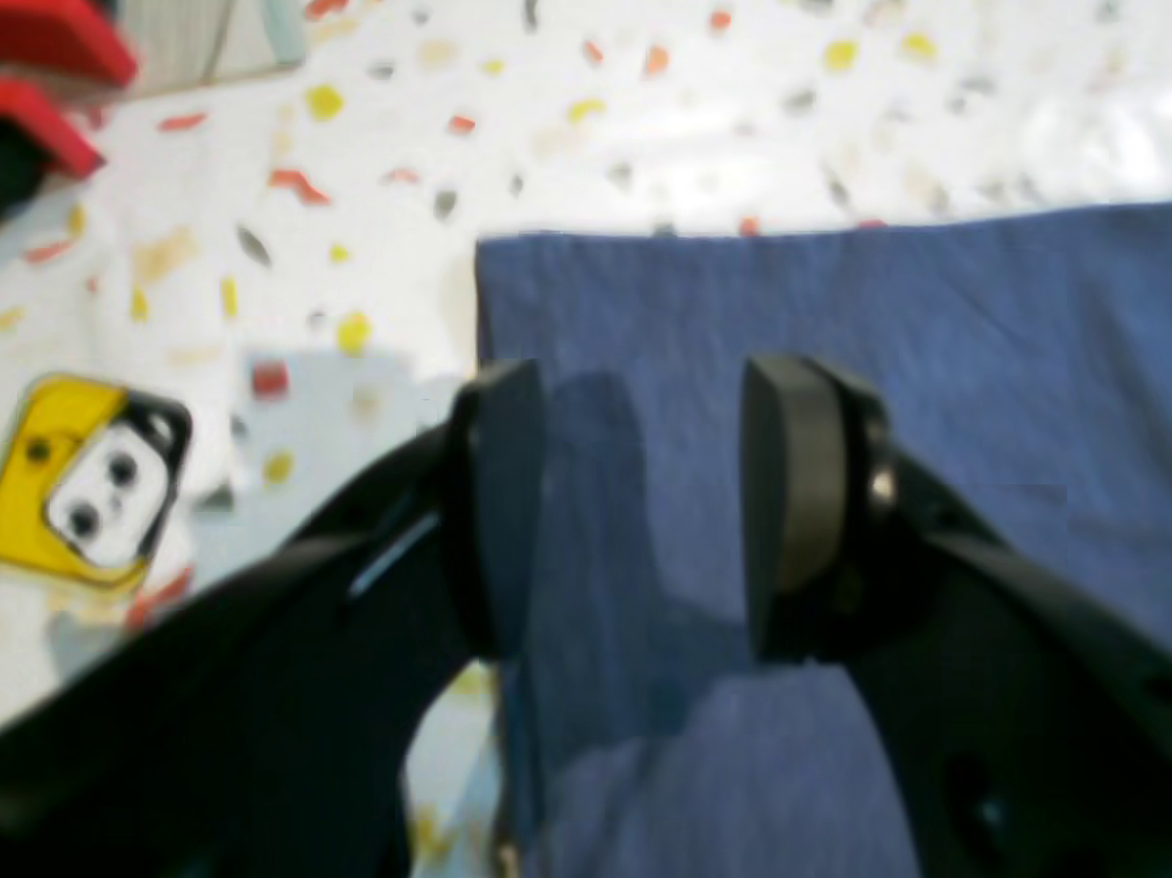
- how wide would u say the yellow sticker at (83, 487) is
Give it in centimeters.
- Roughly 4.7 cm.
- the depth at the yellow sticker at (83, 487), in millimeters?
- 187 mm from the camera.
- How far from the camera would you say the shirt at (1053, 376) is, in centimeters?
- 20.9 cm.
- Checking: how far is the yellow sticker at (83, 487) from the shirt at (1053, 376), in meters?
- The distance is about 0.271 m.
